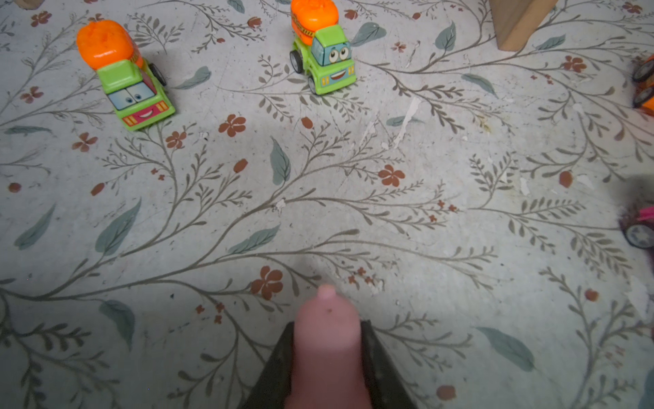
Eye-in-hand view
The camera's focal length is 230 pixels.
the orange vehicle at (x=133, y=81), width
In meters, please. 0.03m, roughly.
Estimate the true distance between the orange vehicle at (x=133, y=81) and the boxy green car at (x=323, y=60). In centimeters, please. About 11cm, straight-line.
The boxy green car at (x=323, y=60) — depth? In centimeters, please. Roughly 14cm from the viewpoint.
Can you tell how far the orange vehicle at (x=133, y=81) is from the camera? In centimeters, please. Its depth is about 13cm.
